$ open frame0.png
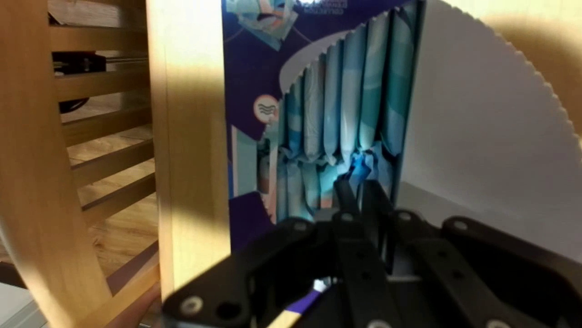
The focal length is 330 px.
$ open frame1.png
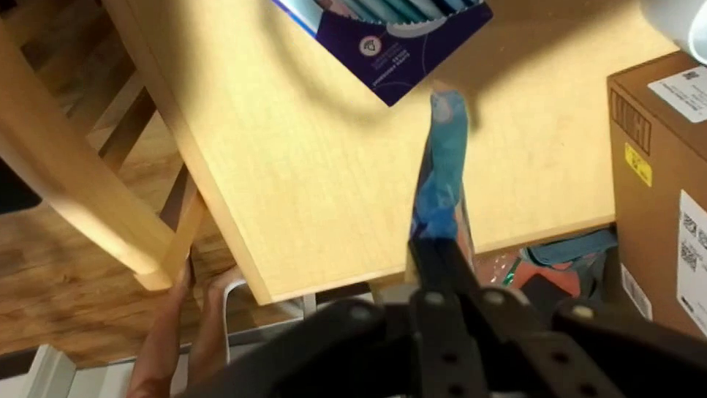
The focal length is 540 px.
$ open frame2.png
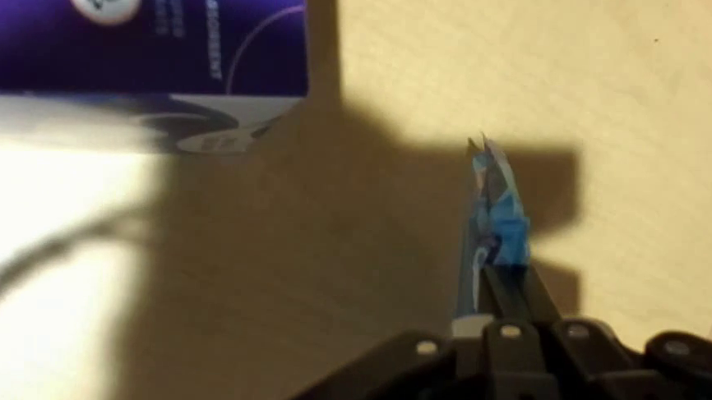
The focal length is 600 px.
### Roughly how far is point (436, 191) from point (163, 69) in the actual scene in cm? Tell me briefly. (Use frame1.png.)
The actual distance between point (436, 191) and point (163, 69) is close to 41.1 cm.

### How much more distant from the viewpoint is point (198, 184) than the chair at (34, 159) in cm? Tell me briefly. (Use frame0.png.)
Taking the chair at (34, 159) as the reference, point (198, 184) is farther away by 6.5 cm.

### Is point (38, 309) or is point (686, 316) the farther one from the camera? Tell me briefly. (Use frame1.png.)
Of point (38, 309) and point (686, 316), the one with the larger depth is point (38, 309).

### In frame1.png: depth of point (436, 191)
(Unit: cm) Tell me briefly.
Seen from the camera, point (436, 191) lies at a depth of 16.4 cm.

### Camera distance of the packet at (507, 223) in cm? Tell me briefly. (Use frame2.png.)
Measured from the camera, the packet at (507, 223) is 15.9 cm away.

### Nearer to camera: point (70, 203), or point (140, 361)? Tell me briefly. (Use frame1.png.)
Of point (70, 203) and point (140, 361), the shallower in depth is point (70, 203).

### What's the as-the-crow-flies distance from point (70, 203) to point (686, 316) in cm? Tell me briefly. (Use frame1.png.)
The distance of point (70, 203) from point (686, 316) is about 62.5 cm.

